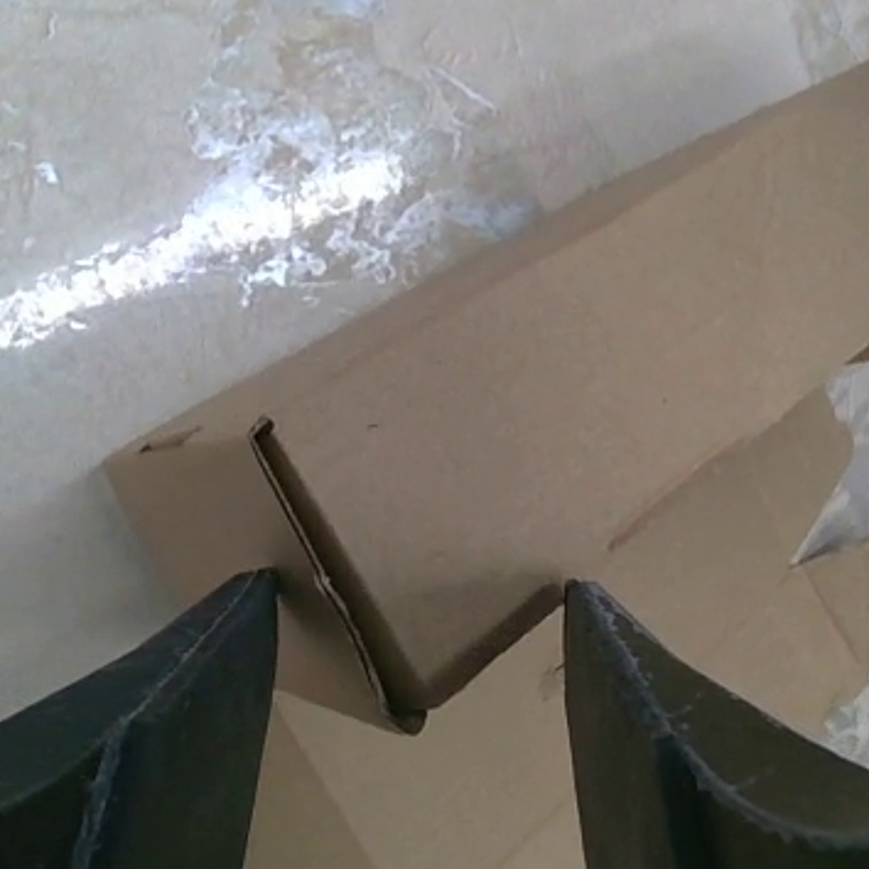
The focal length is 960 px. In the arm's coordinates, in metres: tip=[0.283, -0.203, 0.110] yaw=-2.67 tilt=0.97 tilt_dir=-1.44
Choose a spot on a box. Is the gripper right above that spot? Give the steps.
Box: pixel (587, 403)
Going straight down, the gripper lands at: (417, 593)
Error right in the picture ≈ 0.031 m
Error up in the picture ≈ 0.030 m
Picture right, in the arm's axes = (cos(yaw), sin(yaw)) = (cos(-2.67), sin(-2.67)) = (-0.891, -0.454)
Picture up, in the arm's axes = (-sin(yaw), cos(yaw)) = (0.454, -0.891)
Move = error right × picture right + error up × picture up = 0.031 × (-0.891, -0.454) + 0.030 × (0.454, -0.891) = (-0.014, -0.041) m
New position = tip + move = (0.283, -0.203) + (-0.014, -0.041) = (0.269, -0.244) m
Length of the move = √((-0.014)² + (-0.041)²) = 0.043 m
Lined up (within 0.02 m)? 0.043 ≥ 0.02, so no
